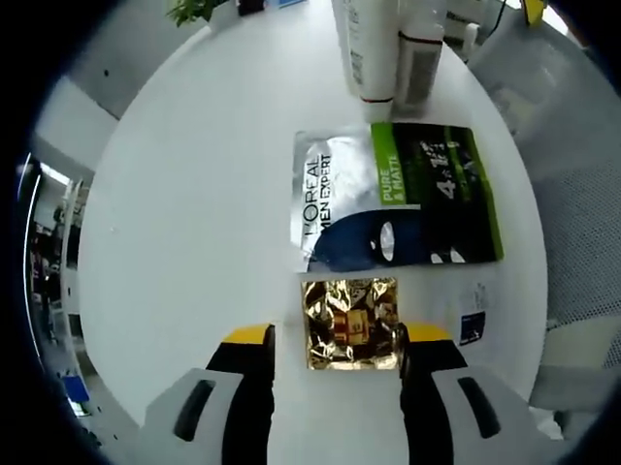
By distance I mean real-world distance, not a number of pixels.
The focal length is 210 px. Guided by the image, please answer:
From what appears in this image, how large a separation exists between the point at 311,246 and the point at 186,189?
0.516 feet

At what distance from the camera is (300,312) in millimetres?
133

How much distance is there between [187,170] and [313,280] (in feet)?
0.621

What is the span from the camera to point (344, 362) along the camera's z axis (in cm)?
12.1

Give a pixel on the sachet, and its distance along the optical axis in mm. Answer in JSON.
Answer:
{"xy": [396, 197], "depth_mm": 135}

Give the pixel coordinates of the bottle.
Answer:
(419,58)

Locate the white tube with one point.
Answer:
(369, 48)

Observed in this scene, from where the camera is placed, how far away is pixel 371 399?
0.112m

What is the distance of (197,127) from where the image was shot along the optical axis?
19.9cm

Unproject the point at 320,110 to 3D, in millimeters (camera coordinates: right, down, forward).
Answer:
(-9, -119, 165)

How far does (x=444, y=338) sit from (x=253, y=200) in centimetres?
16.1

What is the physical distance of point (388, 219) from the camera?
13.3cm

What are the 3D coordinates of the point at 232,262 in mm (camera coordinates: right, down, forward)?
(-78, 18, 149)

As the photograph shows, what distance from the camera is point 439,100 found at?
15.0cm

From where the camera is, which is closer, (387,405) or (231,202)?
(387,405)

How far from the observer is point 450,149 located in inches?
5.33

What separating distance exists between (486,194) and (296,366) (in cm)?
19.4

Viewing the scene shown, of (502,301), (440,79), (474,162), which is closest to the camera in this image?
(502,301)

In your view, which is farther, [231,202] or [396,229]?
[231,202]

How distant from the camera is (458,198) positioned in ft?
0.418
